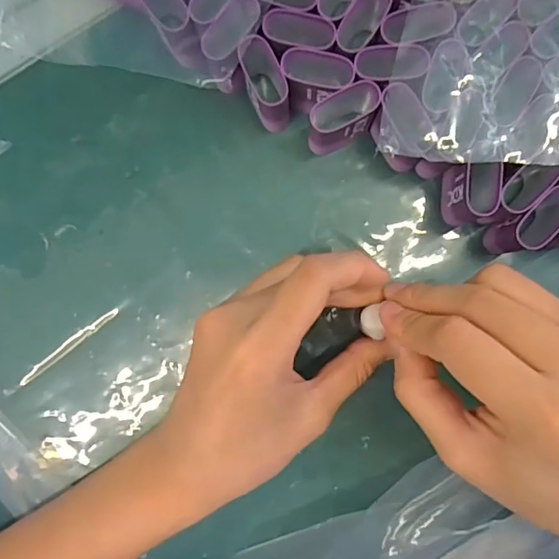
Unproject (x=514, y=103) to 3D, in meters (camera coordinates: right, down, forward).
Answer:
(0.108, -0.081, 0.231)

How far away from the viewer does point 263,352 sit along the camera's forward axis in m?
0.189

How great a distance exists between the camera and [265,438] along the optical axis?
0.209 m

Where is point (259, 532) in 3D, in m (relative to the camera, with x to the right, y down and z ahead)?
(-0.011, 0.136, 0.271)

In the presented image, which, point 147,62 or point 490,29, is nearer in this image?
point 490,29

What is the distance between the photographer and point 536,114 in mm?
230

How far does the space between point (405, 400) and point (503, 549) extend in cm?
12.0

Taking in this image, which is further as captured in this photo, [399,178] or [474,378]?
[399,178]

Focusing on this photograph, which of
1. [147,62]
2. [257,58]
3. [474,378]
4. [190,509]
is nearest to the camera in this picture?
[474,378]

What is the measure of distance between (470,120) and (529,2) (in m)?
0.060

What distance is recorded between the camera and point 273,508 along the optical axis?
0.896 ft

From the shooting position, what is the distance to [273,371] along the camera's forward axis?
192mm

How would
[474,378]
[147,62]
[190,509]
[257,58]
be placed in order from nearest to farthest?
[474,378] → [190,509] → [257,58] → [147,62]

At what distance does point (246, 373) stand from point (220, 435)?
33mm

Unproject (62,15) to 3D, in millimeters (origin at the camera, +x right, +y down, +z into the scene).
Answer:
(-120, -146, 278)

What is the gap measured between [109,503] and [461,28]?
26.8cm

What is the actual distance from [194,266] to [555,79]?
197 millimetres

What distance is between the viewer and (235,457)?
208 mm

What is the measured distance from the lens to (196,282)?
0.276 metres

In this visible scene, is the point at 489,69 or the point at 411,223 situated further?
the point at 411,223

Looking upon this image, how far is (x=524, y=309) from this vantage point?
0.185 m

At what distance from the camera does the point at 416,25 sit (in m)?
0.231
